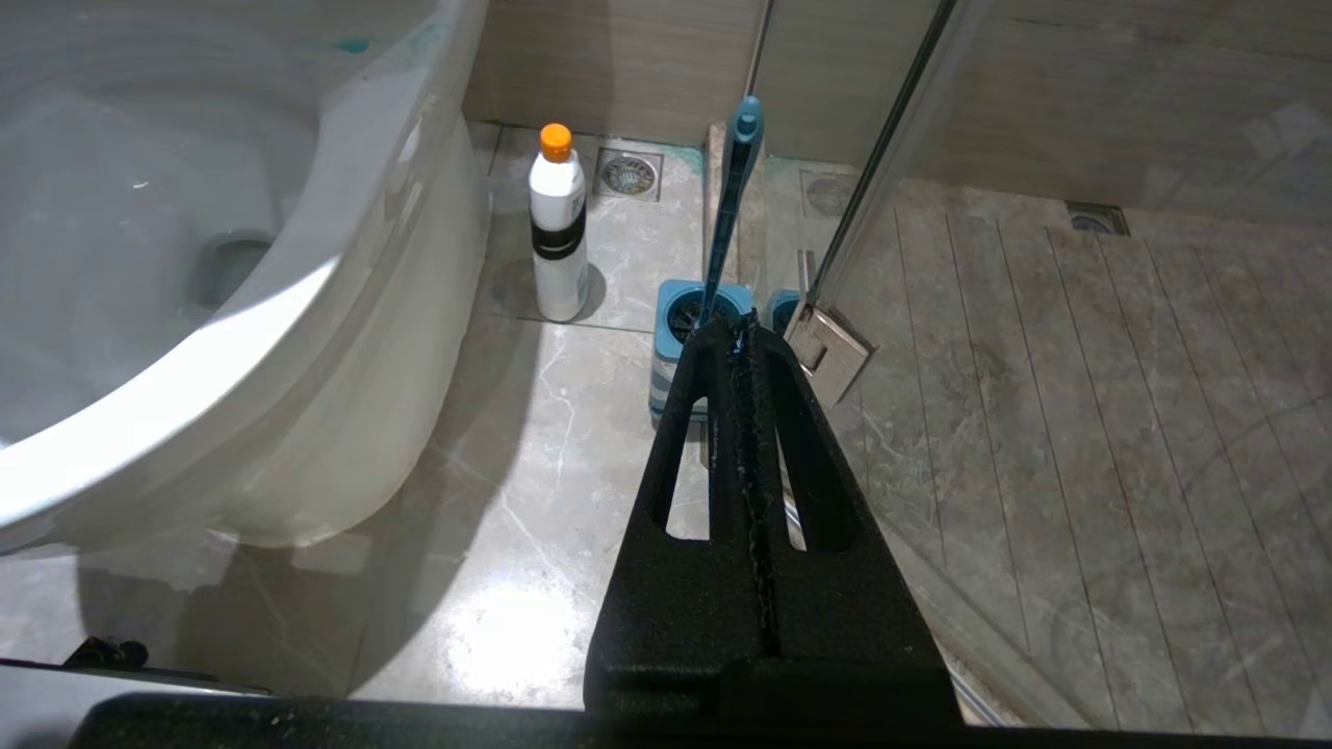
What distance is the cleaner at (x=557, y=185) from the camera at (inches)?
~27.5 inches

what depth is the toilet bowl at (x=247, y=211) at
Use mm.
~625 millimeters

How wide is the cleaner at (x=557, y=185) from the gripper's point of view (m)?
~0.062 meters

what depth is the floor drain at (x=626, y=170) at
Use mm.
~1010 millimeters

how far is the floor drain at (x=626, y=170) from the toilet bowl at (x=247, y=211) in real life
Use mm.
~532 millimeters

